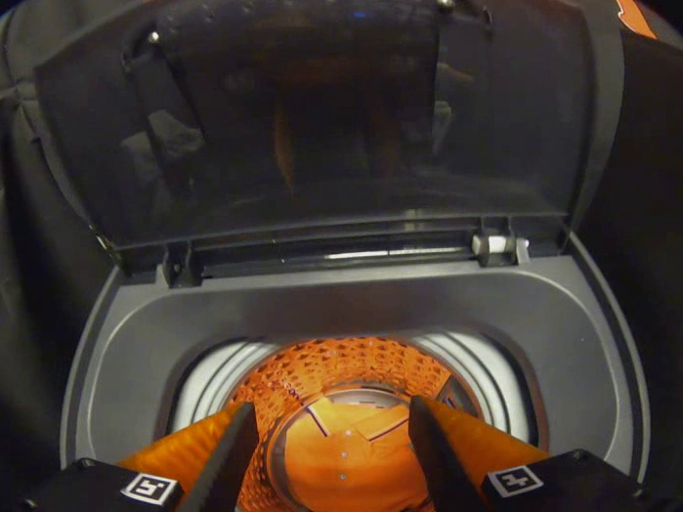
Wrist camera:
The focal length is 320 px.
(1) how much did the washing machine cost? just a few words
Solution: can't tell from the photo
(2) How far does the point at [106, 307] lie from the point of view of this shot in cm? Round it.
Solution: Roughly 18cm.
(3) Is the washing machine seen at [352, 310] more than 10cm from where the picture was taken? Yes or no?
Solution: Yes
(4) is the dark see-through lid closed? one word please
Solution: no
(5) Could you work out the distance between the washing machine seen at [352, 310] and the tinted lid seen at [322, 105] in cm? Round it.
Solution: Close to 15cm.
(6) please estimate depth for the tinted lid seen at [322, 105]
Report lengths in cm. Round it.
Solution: I'd estimate 15cm.
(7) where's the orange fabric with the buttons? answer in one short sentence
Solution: it's inside the drum of the washing machine.
